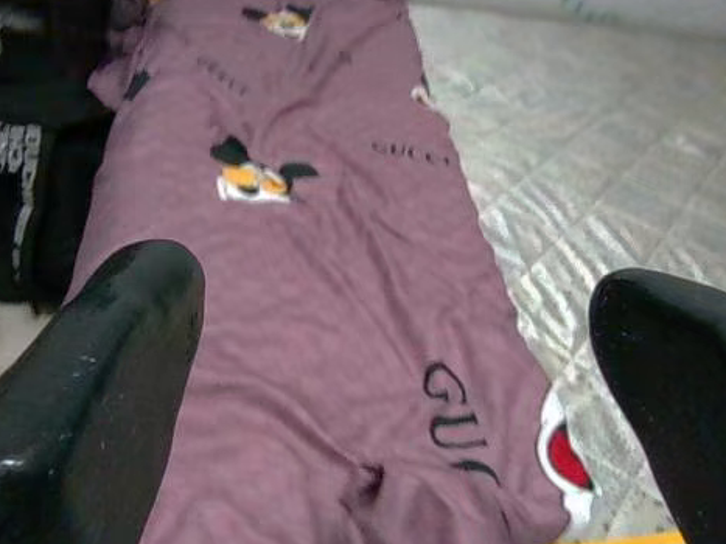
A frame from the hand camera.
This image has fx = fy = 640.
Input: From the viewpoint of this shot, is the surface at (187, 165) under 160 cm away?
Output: Yes.
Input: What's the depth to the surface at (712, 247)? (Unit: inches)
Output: It's 30.7 in away.
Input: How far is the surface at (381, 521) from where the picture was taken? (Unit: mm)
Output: About 343 mm.
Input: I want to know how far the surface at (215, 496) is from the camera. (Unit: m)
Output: It's about 0.409 m away.
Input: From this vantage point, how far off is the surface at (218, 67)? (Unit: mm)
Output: It's roughly 870 mm from the lens.
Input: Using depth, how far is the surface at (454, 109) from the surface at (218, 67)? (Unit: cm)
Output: The distance is about 35.4 cm.
